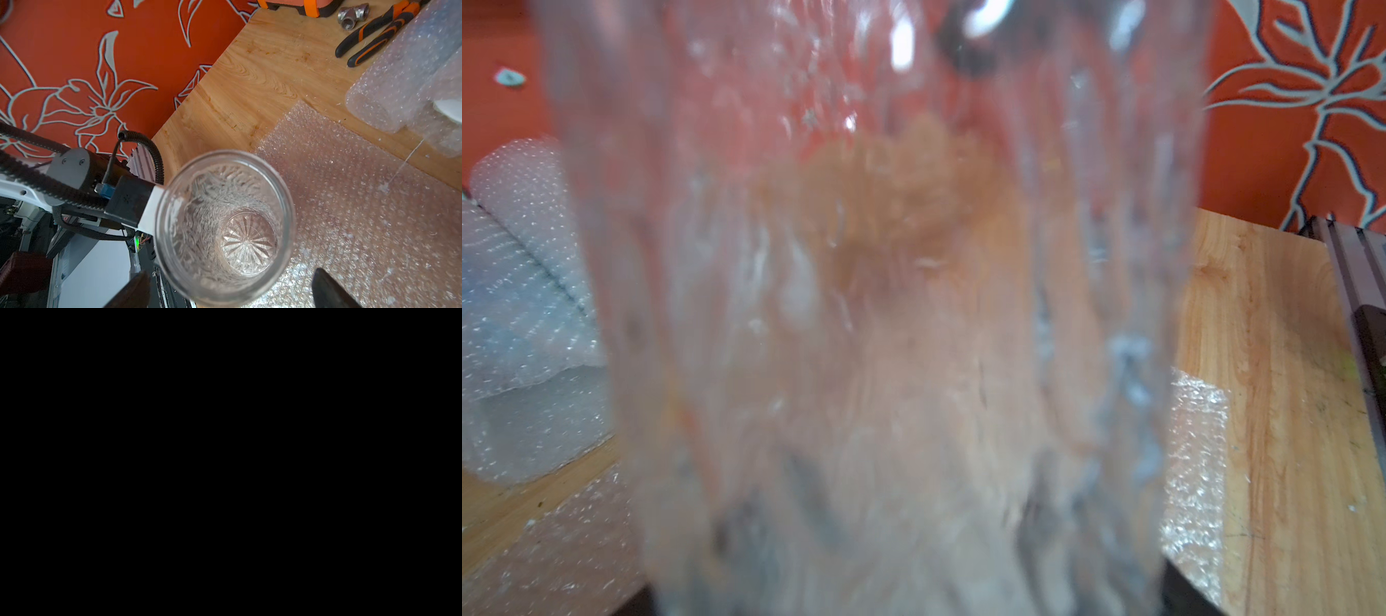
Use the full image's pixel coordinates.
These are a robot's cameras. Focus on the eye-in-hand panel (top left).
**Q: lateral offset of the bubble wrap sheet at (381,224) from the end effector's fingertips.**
0.189 meters to the right

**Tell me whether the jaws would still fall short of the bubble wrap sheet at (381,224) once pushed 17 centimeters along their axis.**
no

